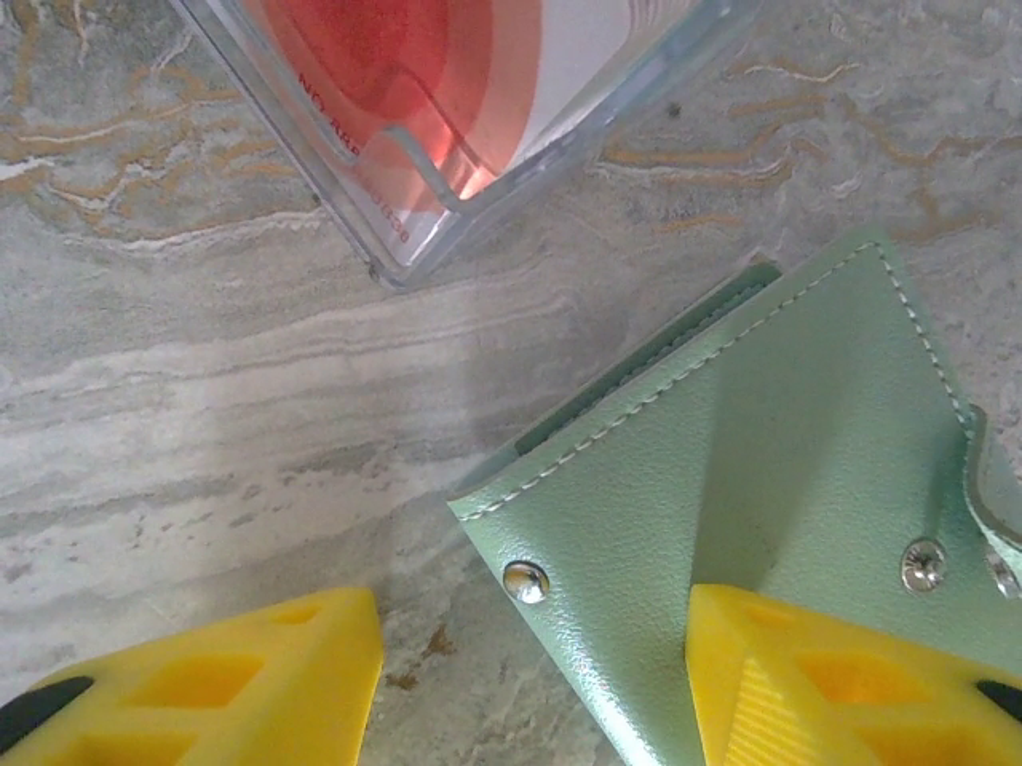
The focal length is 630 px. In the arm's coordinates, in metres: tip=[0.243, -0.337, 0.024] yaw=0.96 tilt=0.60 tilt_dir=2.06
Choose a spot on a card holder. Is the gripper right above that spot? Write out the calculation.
Card holder: pixel (792, 434)
Where the gripper would land: (527, 619)
Offset right in the image: about 0.039 m
Offset up in the image: about 0.027 m
Image right, in the arm's axes = (cos(yaw), sin(yaw)) = (cos(0.96), sin(0.96)) = (0.574, 0.819)
Image up, in the arm's axes = (-sin(yaw), cos(yaw)) = (-0.819, 0.574)
Move = offset right * image right + offset up * image up = 0.039 * (0.574, 0.819) + 0.027 * (-0.819, 0.574) = (0.000, 0.047) m
Target = tip + move = (0.243, -0.337) + (0.000, 0.047) = (0.243, -0.290) m
Distance to move = sqrt(0.000^2 + 0.047^2) = 0.047 m
Lined up (within 0.02 m)? 0.047 >= 0.02, so no
